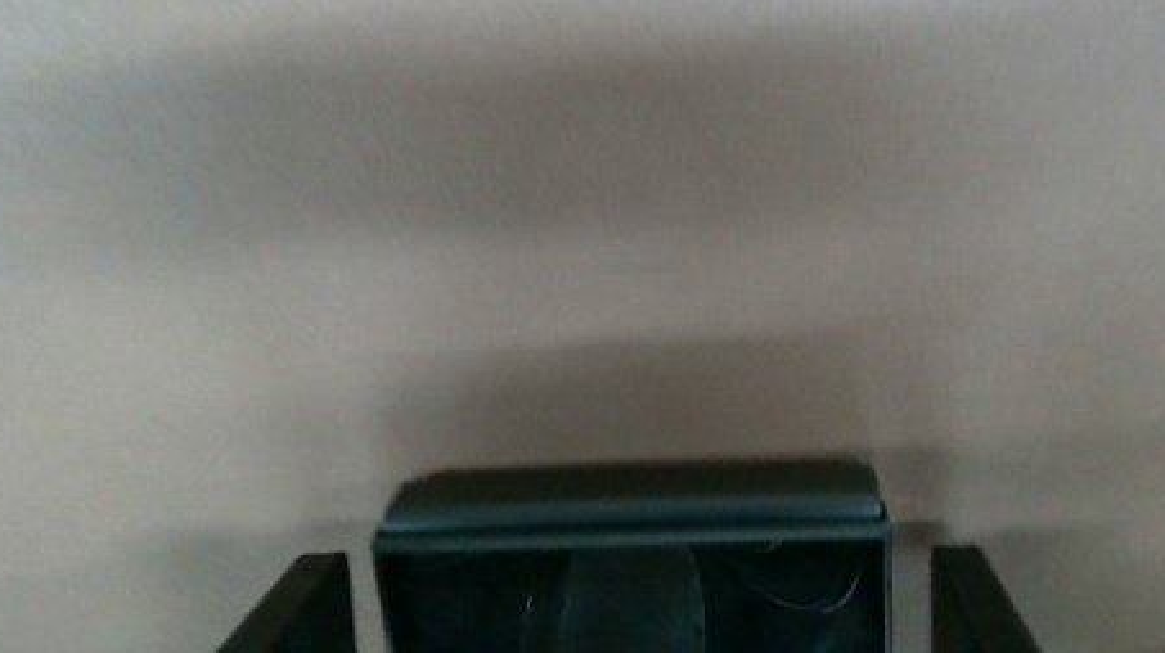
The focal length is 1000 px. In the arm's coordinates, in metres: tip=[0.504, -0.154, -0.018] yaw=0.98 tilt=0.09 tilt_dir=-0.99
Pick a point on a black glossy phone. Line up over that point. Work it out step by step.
Black glossy phone: at (729, 615)
Going straight down, the gripper lands at: (642, 569)
Error right in the image ≈ 0.015 m
Error up in the image ≈ 0.005 m (as if seen from straight overhead; perspective puts the point's pixel below the landing spot)
Image right, in the arm's axes = (cos(yaw), sin(yaw)) = (cos(0.98), sin(0.98)) = (0.557, 0.830)
Image up, in the arm's axes = (-sin(yaw), cos(yaw)) = (-0.830, 0.557)
Move = error right × image right + error up × image up = 0.015 × (0.557, 0.830) + 0.005 × (-0.830, 0.557) = (0.004, 0.015) m
New position = tip + move = (0.504, -0.154) + (0.004, 0.015) = (0.508, -0.139) m
Distance to move = √(0.004² + 0.015²) = 0.016 m
Lined up to begin with (within 0.02 m)? 0.016 < 0.02, so yes
